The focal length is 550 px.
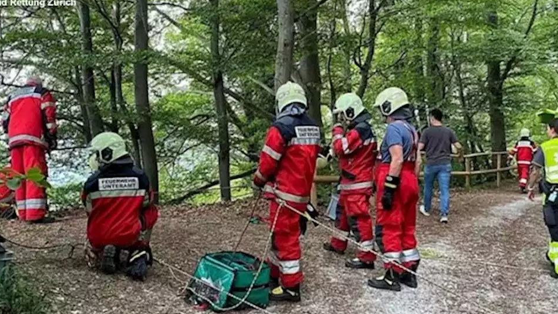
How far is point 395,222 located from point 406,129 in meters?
0.92

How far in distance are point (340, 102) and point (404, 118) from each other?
29.3 inches

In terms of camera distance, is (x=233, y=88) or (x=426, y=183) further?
(x=233, y=88)

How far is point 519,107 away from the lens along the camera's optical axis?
691 inches

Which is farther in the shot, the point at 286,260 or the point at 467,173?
the point at 467,173

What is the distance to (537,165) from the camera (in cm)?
638

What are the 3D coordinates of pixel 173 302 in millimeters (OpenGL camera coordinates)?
(-873, -1213, -4667)

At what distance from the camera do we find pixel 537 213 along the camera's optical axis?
34.4 ft

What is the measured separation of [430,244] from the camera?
750 cm

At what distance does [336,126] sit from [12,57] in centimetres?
564

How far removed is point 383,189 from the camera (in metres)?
5.34

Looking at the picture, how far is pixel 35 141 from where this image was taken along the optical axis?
6.88 m

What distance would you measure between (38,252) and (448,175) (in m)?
6.32

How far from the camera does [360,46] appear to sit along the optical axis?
10.6 m

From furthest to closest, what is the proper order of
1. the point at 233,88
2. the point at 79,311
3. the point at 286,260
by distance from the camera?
the point at 233,88 > the point at 286,260 > the point at 79,311

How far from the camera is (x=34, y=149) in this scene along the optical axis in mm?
6911

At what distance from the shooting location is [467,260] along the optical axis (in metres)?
6.74

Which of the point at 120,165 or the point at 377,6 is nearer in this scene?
the point at 120,165

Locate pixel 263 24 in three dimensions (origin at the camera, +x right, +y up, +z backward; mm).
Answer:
(-269, 2392, -9968)

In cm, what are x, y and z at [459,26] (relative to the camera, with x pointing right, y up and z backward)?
(416, 302, -1248)

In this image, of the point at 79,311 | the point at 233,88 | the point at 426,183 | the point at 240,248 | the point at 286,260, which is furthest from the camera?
the point at 233,88

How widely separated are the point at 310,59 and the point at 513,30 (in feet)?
24.3

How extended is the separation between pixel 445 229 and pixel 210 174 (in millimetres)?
9224
